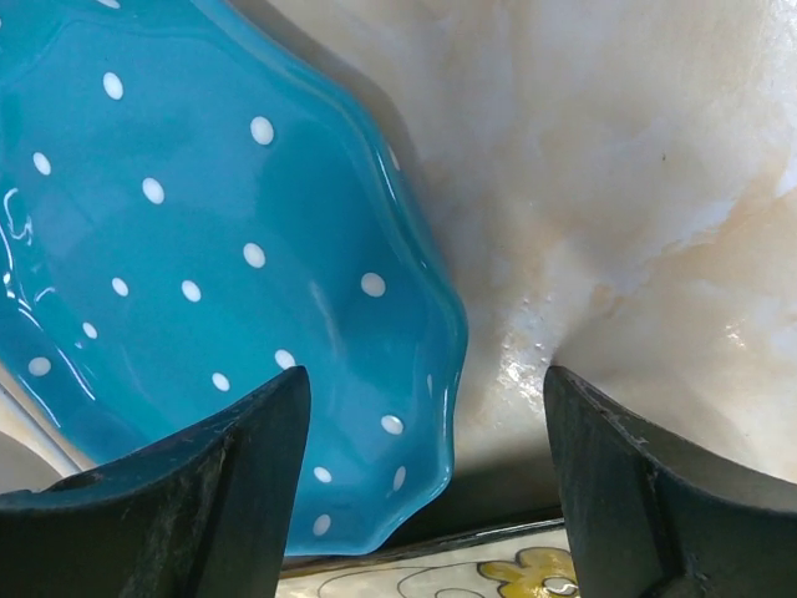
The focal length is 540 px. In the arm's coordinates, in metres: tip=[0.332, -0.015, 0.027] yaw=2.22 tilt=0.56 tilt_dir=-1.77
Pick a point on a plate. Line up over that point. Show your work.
Plate: pixel (172, 218)
Where the gripper would land: (428, 376)
Gap right in the picture ≈ -0.085 m
Gap up in the picture ≈ 0.034 m
Picture right, in the arm's axes = (cos(yaw), sin(yaw)) = (cos(2.22), sin(2.22)) = (-0.605, 0.797)
Picture up, in the arm's axes = (-sin(yaw), cos(yaw)) = (-0.797, -0.605)
Move = gap right × picture right + gap up × picture up = -0.085 × (-0.605, 0.797) + 0.034 × (-0.797, -0.605) = (0.024, -0.088) m
Goal = tip + move = (0.332, -0.015) + (0.024, -0.088) = (0.356, -0.103) m
Distance to move = √(0.024² + (-0.088)²) = 0.091 m
Lined up before the move (within 0.02 m)? 0.091 ≥ 0.02, so no
